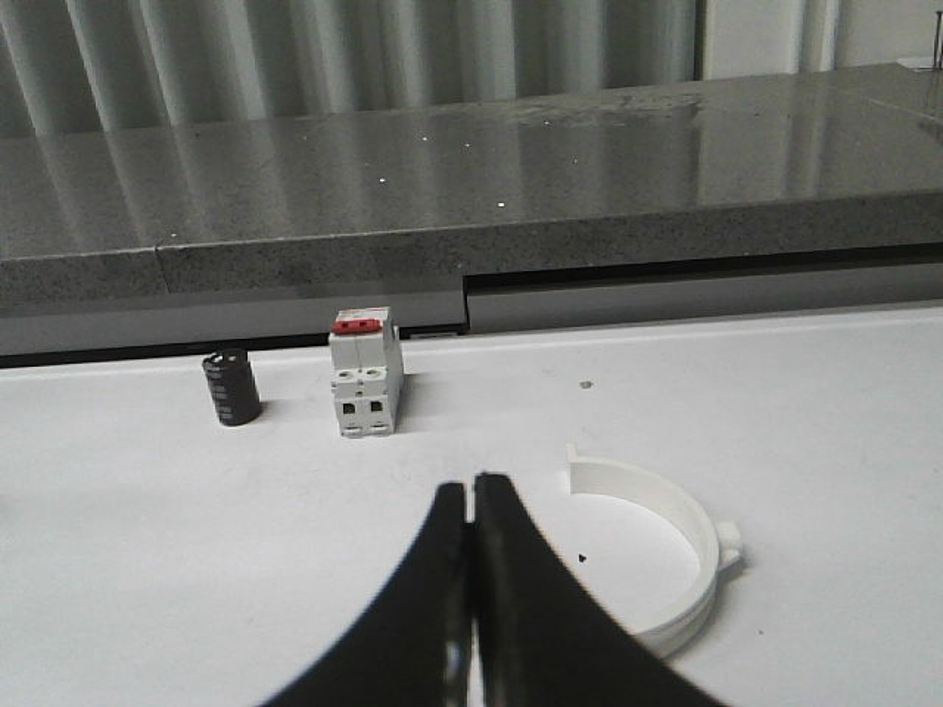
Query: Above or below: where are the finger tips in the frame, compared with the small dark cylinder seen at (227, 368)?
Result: In the frame, the finger tips are below the small dark cylinder seen at (227, 368).
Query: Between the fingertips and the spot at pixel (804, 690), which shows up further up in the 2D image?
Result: In the 2D image, the fingertips appear further up.
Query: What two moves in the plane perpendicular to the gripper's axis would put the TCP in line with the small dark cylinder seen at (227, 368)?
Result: It's 164 millimeters to the left and 118 millimeters down.
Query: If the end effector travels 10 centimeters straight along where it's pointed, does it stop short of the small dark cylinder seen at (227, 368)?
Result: yes
